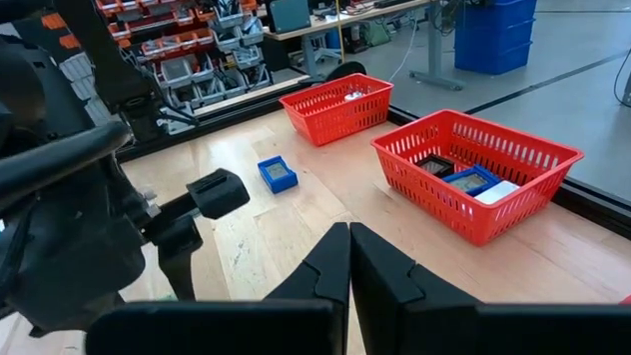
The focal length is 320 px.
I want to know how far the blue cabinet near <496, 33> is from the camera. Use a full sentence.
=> The distance between the lens and the blue cabinet near <496, 33> is 2.57m.
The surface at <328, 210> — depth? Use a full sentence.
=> The surface at <328, 210> has a depth from the camera of 0.36m.
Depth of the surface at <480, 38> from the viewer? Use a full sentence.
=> The camera's distance to the surface at <480, 38> comes out to 2.71m.
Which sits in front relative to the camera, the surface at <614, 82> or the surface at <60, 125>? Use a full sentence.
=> Between the surface at <60, 125> and the surface at <614, 82>, the nearer to the camera turns out to be the surface at <60, 125>.
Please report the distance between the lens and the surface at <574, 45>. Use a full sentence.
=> The camera is separated from the surface at <574, 45> by 3.01m.
